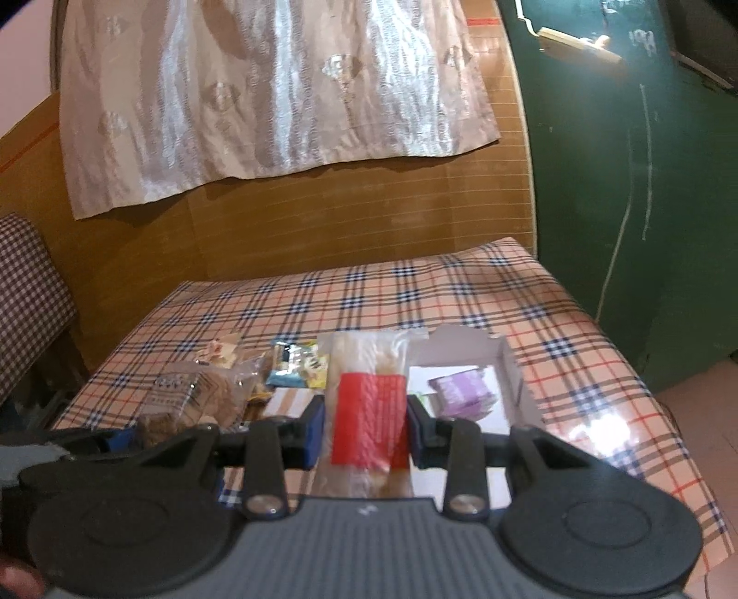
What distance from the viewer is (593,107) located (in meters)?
0.445

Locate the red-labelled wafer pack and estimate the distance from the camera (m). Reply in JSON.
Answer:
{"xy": [369, 414], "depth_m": 0.118}

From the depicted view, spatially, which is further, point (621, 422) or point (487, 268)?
point (487, 268)

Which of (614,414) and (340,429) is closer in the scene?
(340,429)

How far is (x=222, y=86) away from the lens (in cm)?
62.5

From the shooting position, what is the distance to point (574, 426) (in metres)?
0.275

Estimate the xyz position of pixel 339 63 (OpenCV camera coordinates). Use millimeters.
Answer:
(-60, -604, 632)

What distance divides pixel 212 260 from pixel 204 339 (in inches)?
15.07

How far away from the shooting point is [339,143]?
73.0 cm

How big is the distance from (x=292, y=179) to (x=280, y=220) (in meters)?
0.103

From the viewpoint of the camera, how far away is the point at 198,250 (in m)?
0.811

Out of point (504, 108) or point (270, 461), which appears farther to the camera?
point (504, 108)

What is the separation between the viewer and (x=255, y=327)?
537mm

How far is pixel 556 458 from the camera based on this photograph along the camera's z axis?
71mm

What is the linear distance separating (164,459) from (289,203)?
79.9cm

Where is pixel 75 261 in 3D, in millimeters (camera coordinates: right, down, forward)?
(-870, -191, 753)

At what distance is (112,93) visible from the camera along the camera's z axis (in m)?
0.520

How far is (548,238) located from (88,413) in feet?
3.362
